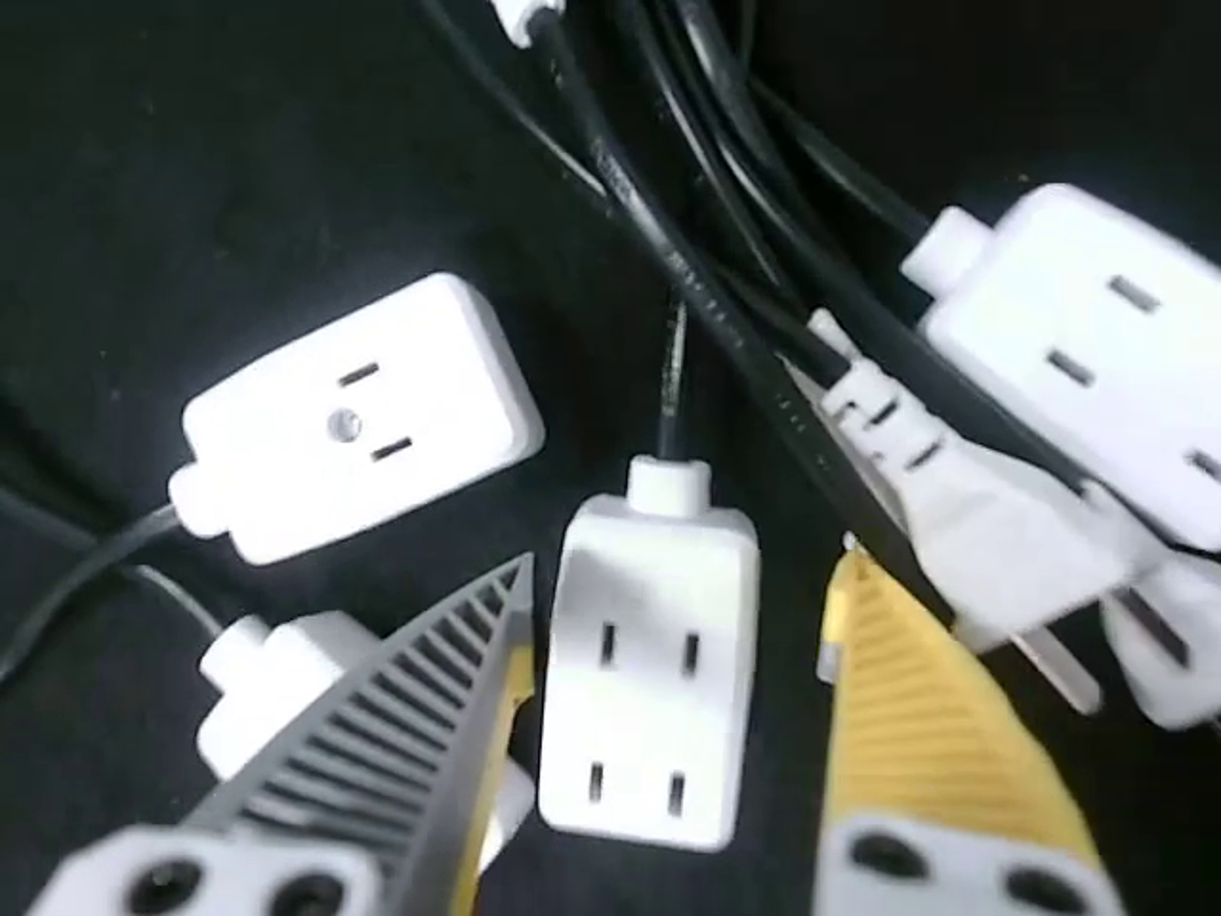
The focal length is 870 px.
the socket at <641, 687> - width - 0.03 metres
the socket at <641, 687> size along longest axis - 0.06 metres
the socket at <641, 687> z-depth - 0.13 metres
